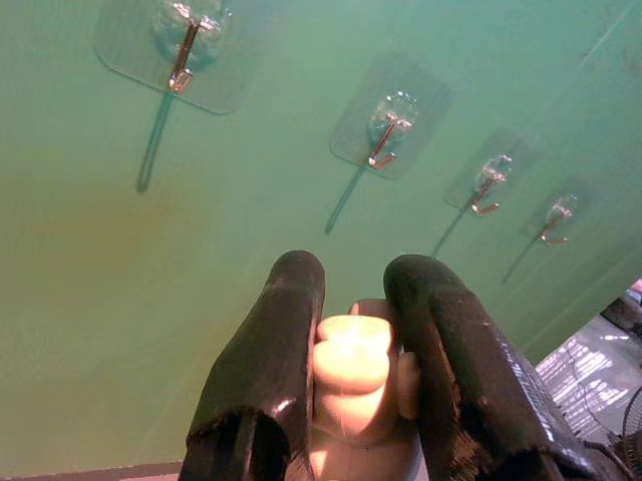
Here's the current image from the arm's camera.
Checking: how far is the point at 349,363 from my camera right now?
Looks like 0.074 metres.
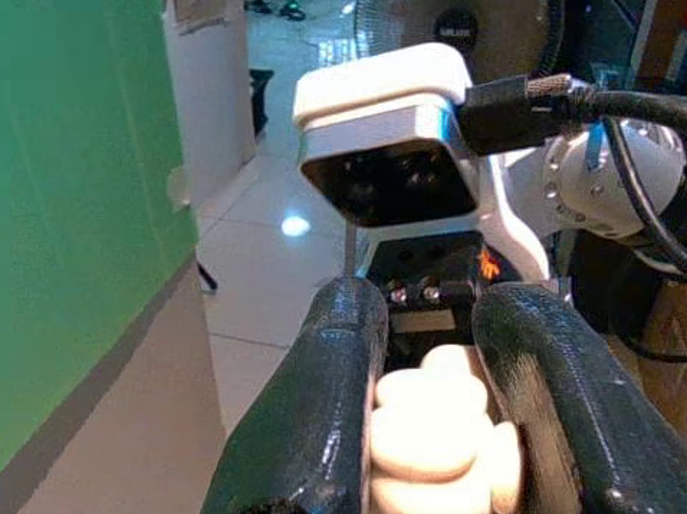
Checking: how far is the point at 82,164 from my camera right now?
Looks like 0.458 metres.
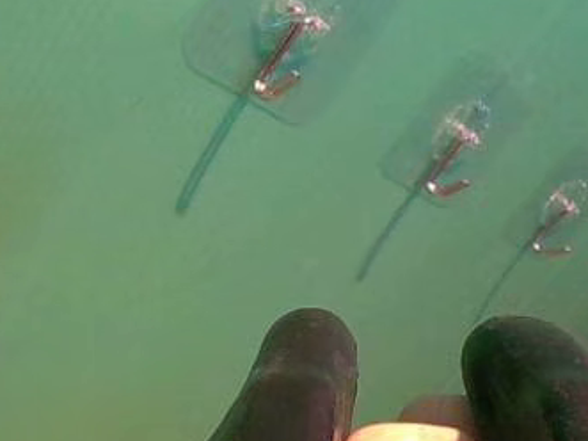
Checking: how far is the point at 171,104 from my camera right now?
Looks like 0.214 metres.
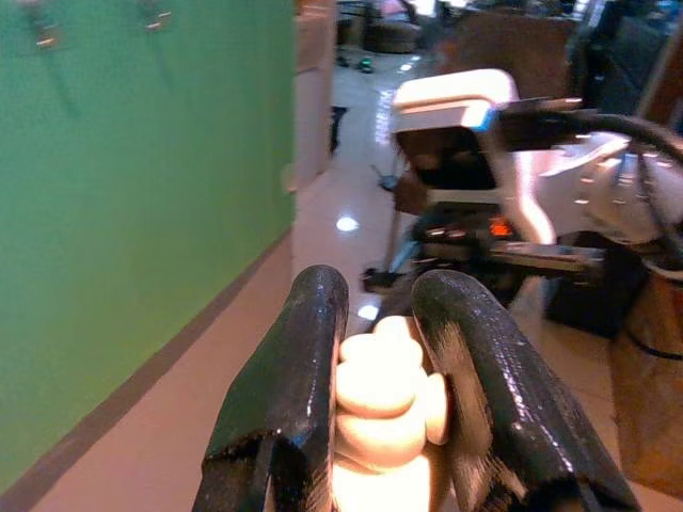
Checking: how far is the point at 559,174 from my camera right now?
Looks like 0.276 metres.
